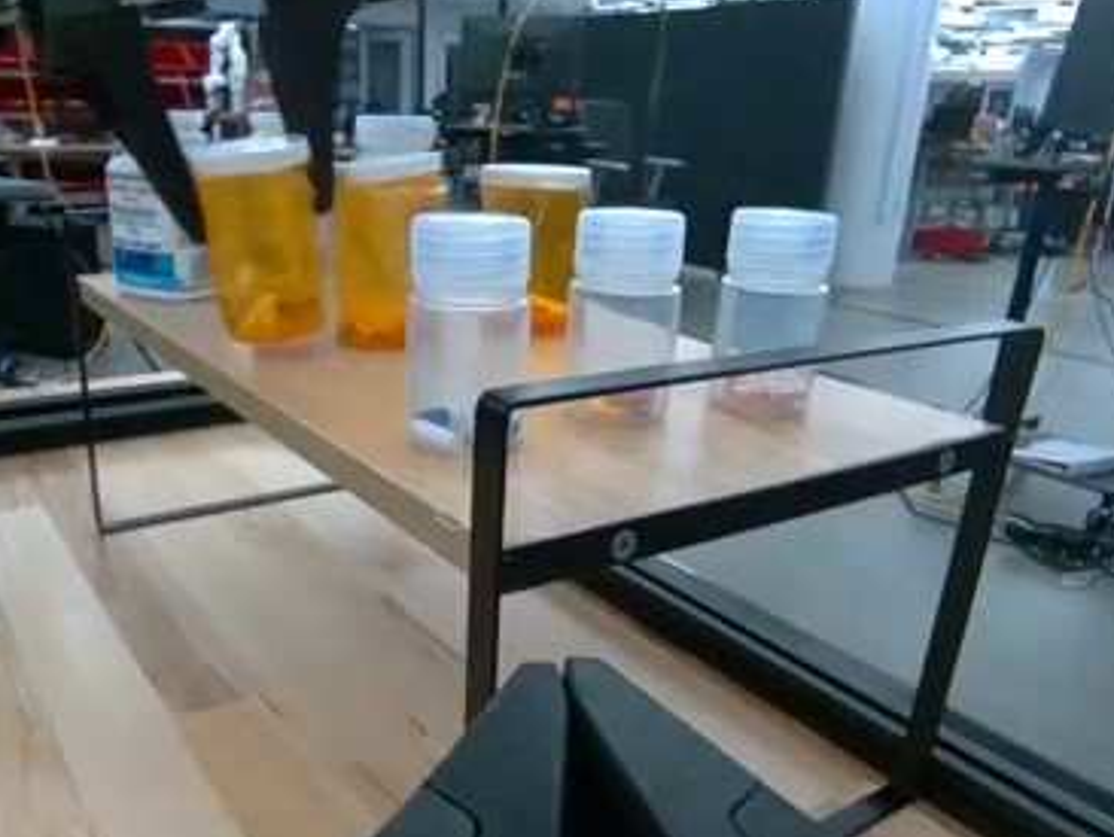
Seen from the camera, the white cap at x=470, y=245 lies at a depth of 25.9 cm.
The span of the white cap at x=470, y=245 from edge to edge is 3.1 cm.
